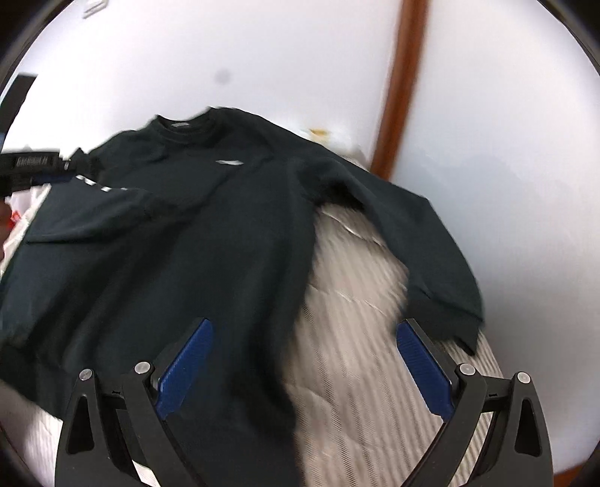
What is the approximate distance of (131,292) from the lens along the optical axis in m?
0.158

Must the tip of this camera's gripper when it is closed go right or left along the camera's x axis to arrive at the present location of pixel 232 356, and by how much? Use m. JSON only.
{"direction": "left", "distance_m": 0.048}

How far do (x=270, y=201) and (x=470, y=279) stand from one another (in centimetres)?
26.7

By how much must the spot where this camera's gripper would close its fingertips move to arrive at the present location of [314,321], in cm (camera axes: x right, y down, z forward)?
(0.9, 2.4, 6.4)

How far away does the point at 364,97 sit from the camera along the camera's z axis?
0.474m

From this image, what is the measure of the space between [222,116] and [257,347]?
0.439 meters

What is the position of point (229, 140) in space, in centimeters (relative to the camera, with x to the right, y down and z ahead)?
(-15.1, -22.8, 41.7)

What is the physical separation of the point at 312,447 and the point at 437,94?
0.601 meters

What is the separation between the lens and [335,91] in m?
0.453

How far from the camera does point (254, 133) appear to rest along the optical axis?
423 mm

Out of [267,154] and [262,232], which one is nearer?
[262,232]

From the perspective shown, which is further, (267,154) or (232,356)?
(267,154)

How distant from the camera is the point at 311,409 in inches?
5.41

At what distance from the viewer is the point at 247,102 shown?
43.5 cm

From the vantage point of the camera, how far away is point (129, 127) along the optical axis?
0.382 m

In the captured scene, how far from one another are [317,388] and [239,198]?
9.30 inches

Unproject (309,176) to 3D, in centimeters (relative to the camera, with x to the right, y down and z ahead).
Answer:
(0.8, -10.1, 30.0)

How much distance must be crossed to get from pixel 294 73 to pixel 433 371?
56.8cm

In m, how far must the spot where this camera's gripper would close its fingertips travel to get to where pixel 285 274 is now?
0.057

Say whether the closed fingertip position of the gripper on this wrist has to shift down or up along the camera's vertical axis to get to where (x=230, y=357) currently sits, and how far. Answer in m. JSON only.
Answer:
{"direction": "down", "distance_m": 0.034}

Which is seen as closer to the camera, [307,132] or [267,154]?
[267,154]

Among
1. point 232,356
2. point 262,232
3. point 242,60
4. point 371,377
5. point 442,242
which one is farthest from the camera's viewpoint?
point 242,60

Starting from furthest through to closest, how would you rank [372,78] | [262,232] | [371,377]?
[372,78] > [262,232] > [371,377]

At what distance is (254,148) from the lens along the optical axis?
42.0 centimetres

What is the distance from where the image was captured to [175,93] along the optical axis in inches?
14.59

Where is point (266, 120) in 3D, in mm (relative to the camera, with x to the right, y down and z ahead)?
(-78, -278, 430)

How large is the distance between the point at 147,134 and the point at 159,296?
41.3 cm
